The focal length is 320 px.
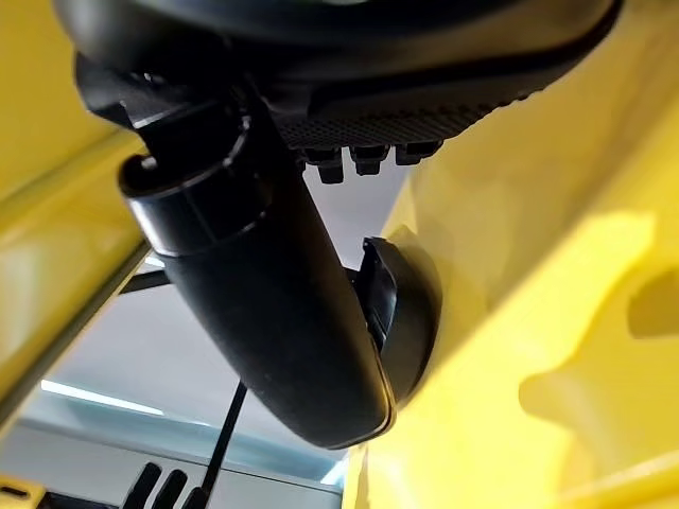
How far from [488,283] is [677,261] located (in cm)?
9.2

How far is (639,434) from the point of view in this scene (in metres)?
0.110

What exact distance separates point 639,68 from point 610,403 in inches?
5.39

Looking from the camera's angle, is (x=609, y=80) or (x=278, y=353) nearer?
(x=278, y=353)

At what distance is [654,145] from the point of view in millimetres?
123

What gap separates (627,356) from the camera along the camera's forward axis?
0.118 m

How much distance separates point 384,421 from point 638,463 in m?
0.096

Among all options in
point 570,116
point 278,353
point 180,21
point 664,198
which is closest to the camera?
point 180,21

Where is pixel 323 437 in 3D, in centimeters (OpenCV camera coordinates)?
(-0.4, 4.6, 8.4)

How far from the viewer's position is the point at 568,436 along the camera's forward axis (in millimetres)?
134

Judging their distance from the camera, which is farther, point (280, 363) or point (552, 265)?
point (552, 265)

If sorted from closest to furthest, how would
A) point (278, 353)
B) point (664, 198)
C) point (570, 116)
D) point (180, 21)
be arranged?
1. point (180, 21)
2. point (278, 353)
3. point (664, 198)
4. point (570, 116)

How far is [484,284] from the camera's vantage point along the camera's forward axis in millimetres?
200

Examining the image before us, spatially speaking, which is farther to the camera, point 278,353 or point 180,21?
point 278,353

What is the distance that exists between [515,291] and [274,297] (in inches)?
6.33

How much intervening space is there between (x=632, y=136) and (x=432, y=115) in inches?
5.02

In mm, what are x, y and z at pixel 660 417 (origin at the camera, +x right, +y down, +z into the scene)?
(108, 51, 105)

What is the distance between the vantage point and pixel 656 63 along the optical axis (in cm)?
12.4

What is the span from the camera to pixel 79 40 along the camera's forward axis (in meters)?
0.042

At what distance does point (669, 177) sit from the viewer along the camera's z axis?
0.377 feet

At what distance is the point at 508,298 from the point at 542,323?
0.026 m

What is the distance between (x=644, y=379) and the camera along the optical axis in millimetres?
112

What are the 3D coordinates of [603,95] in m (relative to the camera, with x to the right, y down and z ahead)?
(0.122, -0.078, 0.147)
